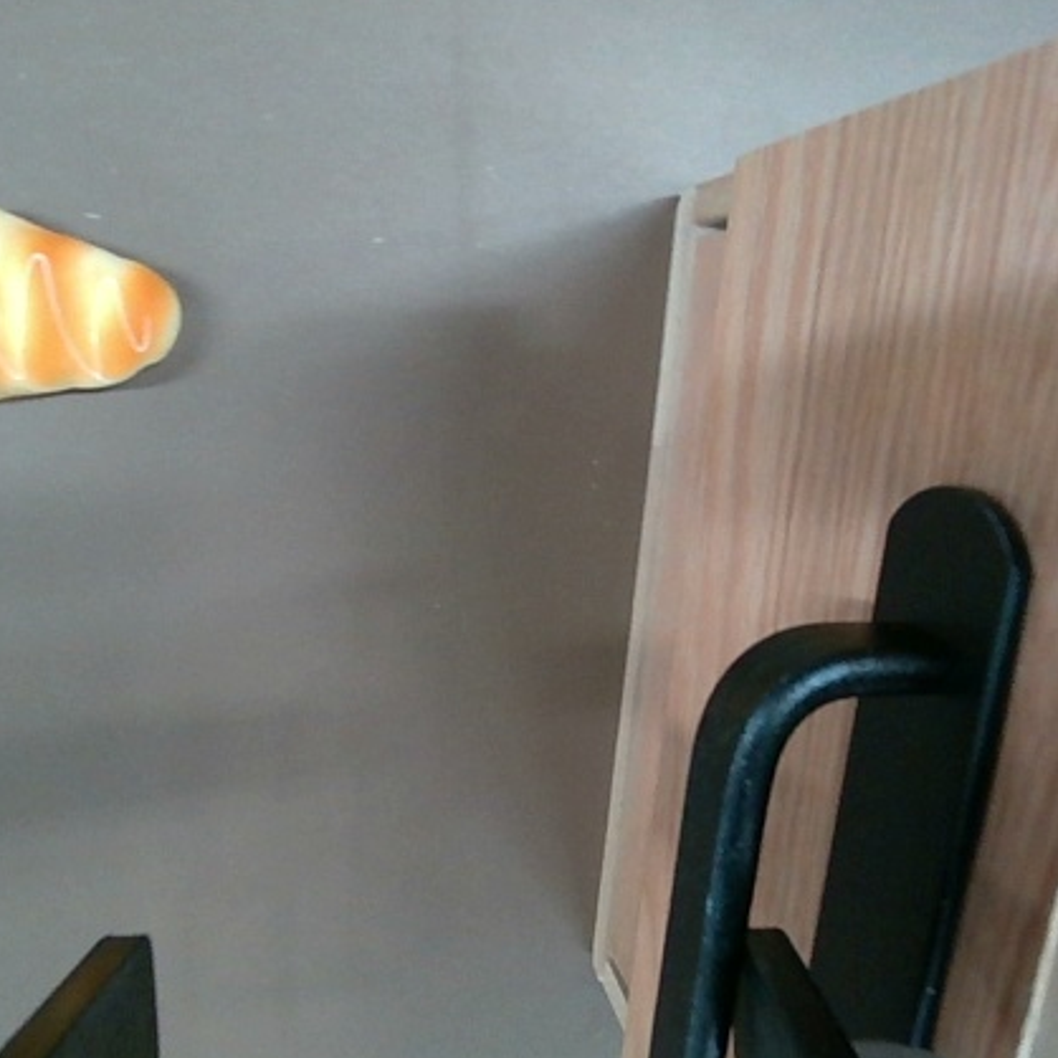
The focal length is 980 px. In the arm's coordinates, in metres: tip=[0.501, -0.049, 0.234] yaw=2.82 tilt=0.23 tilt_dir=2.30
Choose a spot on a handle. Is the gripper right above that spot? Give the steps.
Handle: at (717, 839)
Where the gripper would land: (353, 561)
Offset right in the image ~ 0.037 m
Offset up in the image ~ 0.022 m, after correcting for the viewing angle (in raw pixels, the point is below the landing spot)
Image right, in the arm's axes = (cos(yaw), sin(yaw)) = (cos(2.82), sin(2.82)) = (-0.949, 0.316)
Image up, in the arm's axes = (-sin(yaw), cos(yaw)) = (-0.316, -0.949)
Move = offset right * image right + offset up * image up = 0.037 * (-0.949, 0.316) + 0.022 * (-0.316, -0.949) = (-0.042, -0.009) m
Target = tip + move = (0.501, -0.049) + (-0.042, -0.009) = (0.459, -0.058) m
Distance to move = sqrt((-0.042)**2 + (-0.009)**2) = 0.043 m
Lined up (within 0.02 m)? 0.043 >= 0.02, so no
